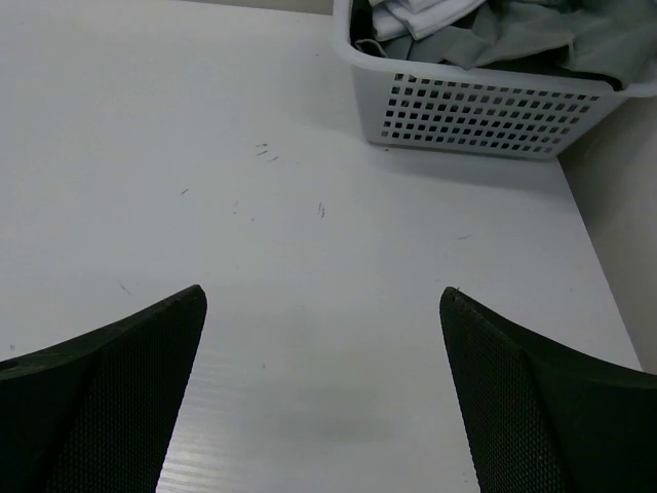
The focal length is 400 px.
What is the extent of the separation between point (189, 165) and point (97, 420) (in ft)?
1.005

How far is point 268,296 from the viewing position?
0.287 metres

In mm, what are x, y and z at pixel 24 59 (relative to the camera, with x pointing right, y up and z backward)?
(-345, 203, -439)

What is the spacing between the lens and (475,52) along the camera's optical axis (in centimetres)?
30.9

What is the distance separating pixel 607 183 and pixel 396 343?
0.849 ft

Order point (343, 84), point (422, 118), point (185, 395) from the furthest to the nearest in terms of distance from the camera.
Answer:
point (343, 84)
point (422, 118)
point (185, 395)

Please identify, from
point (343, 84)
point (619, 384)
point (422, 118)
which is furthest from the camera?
point (343, 84)

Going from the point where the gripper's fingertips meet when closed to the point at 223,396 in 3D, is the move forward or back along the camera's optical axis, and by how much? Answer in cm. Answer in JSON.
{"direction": "forward", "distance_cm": 9.5}

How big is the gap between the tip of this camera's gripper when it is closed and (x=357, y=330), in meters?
0.136

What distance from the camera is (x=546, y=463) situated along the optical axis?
0.073m

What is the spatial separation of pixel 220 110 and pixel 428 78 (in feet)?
0.720

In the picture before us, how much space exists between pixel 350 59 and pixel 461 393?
250mm

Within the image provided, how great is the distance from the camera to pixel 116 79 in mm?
428

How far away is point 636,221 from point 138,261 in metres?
0.397

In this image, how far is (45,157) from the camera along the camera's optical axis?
1.155 ft

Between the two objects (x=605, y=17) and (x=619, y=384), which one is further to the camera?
(x=605, y=17)

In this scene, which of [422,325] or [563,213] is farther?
[563,213]

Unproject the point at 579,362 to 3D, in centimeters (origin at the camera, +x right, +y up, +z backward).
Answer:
(4.8, -2.3, -7.9)

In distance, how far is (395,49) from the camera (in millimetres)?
359

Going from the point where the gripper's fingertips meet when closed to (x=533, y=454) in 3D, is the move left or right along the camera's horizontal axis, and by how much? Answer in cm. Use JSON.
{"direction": "right", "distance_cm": 4.4}

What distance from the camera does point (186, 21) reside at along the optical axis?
0.514 metres

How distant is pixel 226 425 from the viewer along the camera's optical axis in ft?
0.768

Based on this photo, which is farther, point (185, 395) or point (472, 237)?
point (472, 237)

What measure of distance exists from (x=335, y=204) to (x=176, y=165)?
14.7 cm

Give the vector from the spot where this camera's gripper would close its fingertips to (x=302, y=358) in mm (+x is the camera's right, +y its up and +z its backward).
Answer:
(-17, -56, -113)

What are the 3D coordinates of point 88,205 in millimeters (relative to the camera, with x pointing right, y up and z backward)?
(-202, 31, -324)

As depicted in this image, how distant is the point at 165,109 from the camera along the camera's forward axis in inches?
15.86
